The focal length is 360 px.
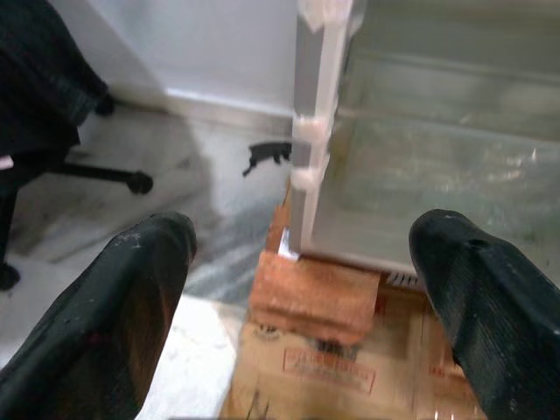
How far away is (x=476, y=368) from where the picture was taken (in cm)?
7.1

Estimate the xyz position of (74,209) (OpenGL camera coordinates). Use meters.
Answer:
(-0.517, 0.006, -0.876)

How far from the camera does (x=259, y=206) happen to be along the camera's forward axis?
0.870 metres

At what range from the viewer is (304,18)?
0.224m

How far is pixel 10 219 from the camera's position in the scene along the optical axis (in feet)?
2.661

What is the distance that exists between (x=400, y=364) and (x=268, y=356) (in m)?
0.263

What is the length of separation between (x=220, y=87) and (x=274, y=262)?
51.1cm

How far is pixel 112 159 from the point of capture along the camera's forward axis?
0.938 metres

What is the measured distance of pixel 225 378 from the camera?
0.699m

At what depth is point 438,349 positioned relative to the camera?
2.319 ft

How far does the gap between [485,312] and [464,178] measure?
456 mm

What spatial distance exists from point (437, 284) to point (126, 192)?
91.6 centimetres

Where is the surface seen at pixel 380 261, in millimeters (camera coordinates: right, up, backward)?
(153, -77, -551)

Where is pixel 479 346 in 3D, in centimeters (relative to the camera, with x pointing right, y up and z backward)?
(3.9, -2.7, -7.0)

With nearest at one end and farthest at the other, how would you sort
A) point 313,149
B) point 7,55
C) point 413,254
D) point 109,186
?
point 413,254
point 313,149
point 7,55
point 109,186

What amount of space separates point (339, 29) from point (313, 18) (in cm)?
2.1

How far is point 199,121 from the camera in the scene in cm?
99.8

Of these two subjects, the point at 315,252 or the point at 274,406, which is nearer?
the point at 315,252

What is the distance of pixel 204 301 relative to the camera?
0.770 m

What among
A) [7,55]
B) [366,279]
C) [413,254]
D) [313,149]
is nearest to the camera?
[413,254]

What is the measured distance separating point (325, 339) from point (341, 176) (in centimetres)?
37.7

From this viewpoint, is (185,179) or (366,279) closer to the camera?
(366,279)

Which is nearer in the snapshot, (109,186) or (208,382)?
(208,382)
